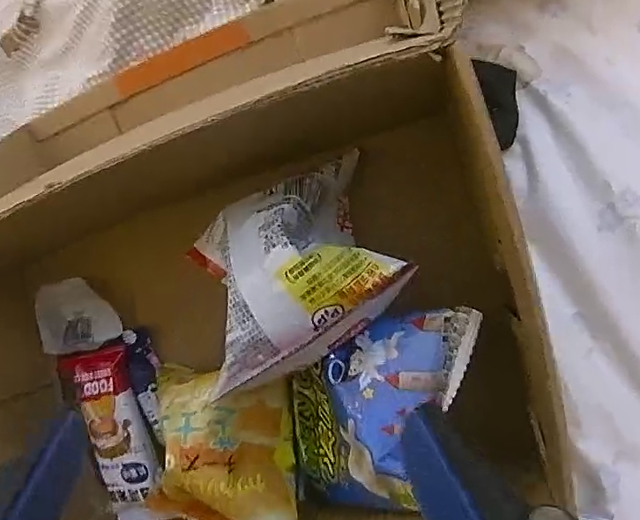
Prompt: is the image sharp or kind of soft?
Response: a bit soft and grainy

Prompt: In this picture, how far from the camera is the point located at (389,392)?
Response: Its depth is about 211 millimetres.

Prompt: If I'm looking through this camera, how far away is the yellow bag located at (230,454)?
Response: It's roughly 231 millimetres from the lens.

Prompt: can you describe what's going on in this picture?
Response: an open cardboard box sits on a pale, wrinkled cloth with several colorful snack-style packets inside it. two blue gripper fingers reach in from the bottom edge of the view. there's a white packet with a yellow label near the middle, and yellow, blue and red ones below it.

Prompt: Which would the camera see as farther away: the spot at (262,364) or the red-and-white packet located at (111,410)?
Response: The red-and-white packet located at (111,410), it's more distant.

